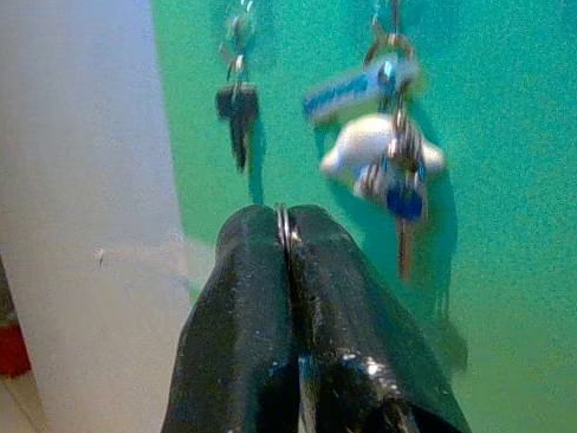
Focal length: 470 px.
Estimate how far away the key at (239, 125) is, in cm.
28.0
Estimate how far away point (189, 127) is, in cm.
33.7
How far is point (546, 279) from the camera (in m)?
0.188
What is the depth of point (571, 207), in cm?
17.6
